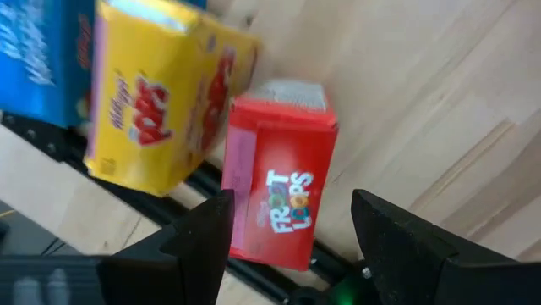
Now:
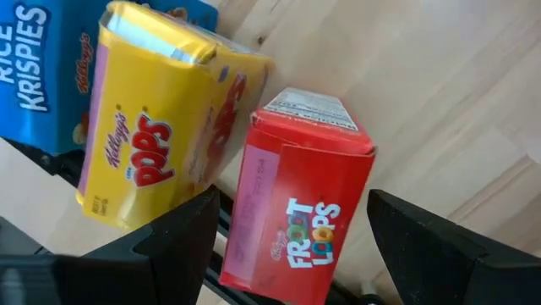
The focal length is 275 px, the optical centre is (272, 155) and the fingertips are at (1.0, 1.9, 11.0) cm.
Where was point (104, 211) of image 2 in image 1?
[112, 171]
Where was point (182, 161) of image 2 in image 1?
[179, 123]
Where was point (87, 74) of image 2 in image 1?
[87, 52]
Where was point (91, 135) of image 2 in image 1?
[95, 101]
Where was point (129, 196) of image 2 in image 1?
[134, 155]
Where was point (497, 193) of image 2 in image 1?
[480, 157]
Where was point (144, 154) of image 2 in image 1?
[144, 116]
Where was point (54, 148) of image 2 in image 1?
[62, 121]
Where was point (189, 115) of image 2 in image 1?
[183, 80]
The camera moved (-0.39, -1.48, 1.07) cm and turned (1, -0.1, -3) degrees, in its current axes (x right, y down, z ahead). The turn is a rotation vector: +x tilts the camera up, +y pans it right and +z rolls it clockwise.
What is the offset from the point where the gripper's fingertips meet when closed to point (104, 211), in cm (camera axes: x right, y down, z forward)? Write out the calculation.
In image 1: (112, 171)
Lens distortion: small
Without the rotation = (112, 171) rotated by (-1, 0.1, 3) degrees = (112, 167)
Shift in y = 167 - 211 = -44 px
Pixels from centre = 167 - 155 = 12 px
Depth = (focal length * move down - pixels from centre * move ahead) / shift = (275 * (-1.48) - 12 * 1.07) / (-44) = (-407 - 12.84) / (-44) = -419.84 / (-44) = 9.5 cm
Right of the camera = (x - centre x) * depth / focal length = (104 - 272) * 9.5 / 275 = -5.8 cm
Down from the camera = (y - centre y) * depth / focal length = (211 - 155) * 9.5 / 275 = 1.9 cm
Offset = (right, down, depth) - fingertips = (-5.8, 1.9, 9.5) - (1.0, 1.9, 11.0) = (-6.8, 0.0, -1.5) cm
Would the fingertips close on that exact spot? no
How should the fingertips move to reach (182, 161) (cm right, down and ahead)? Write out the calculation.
In image 1: (179, 123)
Lens distortion: small
Without the rotation = (179, 123) rotated by (-1, 0.1, 3) degrees = (181, 123)
Shift in y = 123 - 161 = -38 px
Pixels from centre = 123 - 155 = -32 px
Depth = (focal length * move down - pixels from centre * move ahead) / shift = (275 * (-1.48) - (-32) * 1.07) / (-38) = (-407 - (-34.24)) / (-38) = -372.76 / (-38) = 9.8 cm
Right of the camera = (x - centre x) * depth / focal length = (182 - 272) * 9.8 / 275 = -3.2 cm
Down from the camera = (y - centre y) * depth / focal length = (161 - 155) * 9.8 / 275 = 0.2 cm
Offset = (right, down, depth) - fingertips = (-3.2, 0.2, 9.8) - (1.0, 1.9, 11.0) = (-4.2, -1.7, -1.2) cm
Would the fingertips close on that exact spot? no
